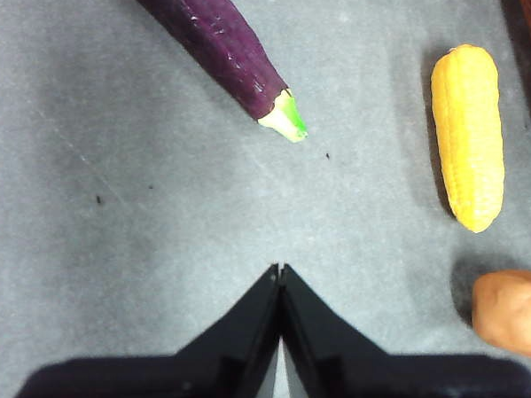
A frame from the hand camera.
my fingertips and the eggplant: how far apart?

About 0.157 m.

The potato is on the left or the right of the end effector?

Right.

